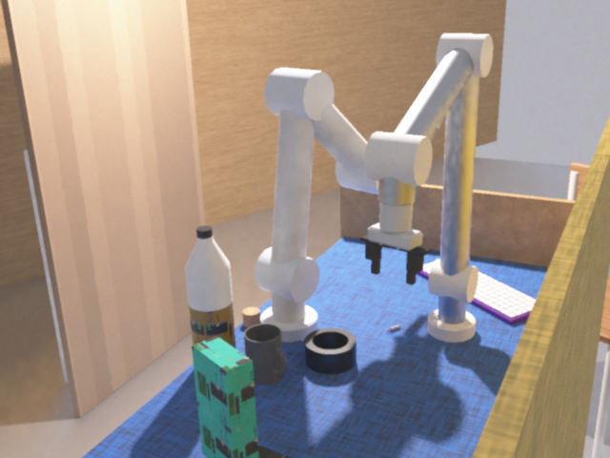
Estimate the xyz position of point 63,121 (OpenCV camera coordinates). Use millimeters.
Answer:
(-801, -355, 2266)

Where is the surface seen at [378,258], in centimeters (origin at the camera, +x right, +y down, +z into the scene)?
(12.9, 5.1, 119.2)

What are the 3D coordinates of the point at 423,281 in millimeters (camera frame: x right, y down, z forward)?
(310, 138, 1786)

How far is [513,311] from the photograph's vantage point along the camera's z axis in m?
1.587

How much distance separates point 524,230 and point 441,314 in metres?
0.486

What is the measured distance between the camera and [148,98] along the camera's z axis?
263.2cm

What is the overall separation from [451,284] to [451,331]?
10.6cm

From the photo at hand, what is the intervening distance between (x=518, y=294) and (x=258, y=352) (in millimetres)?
699

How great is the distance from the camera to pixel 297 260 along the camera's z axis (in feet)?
4.826

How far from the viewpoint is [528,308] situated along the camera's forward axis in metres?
1.594

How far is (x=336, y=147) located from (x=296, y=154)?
0.294 ft

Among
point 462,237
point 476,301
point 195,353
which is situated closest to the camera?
point 195,353

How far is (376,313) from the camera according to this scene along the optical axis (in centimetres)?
163.0

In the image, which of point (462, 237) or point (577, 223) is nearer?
point (577, 223)

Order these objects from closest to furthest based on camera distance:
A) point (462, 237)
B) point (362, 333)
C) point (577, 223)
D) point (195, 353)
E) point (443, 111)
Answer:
point (577, 223)
point (195, 353)
point (443, 111)
point (462, 237)
point (362, 333)

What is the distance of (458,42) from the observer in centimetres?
129.2

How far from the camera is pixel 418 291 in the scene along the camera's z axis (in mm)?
1734

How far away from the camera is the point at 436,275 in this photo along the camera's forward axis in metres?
1.474

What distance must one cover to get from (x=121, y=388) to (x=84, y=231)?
687mm

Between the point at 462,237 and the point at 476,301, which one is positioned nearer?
the point at 462,237

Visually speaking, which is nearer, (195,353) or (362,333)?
(195,353)

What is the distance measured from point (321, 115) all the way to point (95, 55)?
1.262 meters

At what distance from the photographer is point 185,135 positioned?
2875 mm
